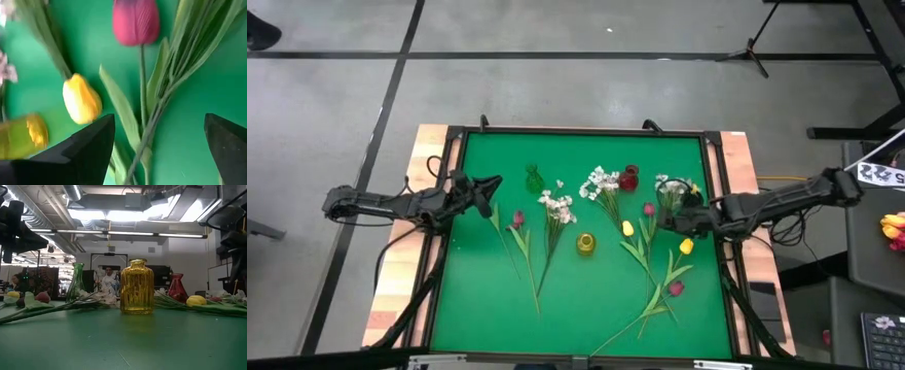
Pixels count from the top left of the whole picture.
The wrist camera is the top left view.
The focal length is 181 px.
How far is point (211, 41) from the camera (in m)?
0.12
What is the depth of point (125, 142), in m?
0.19
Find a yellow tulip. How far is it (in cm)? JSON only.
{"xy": [81, 99], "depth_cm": 17.6}
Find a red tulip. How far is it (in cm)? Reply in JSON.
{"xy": [136, 18], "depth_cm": 12.1}
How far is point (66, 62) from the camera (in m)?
0.21
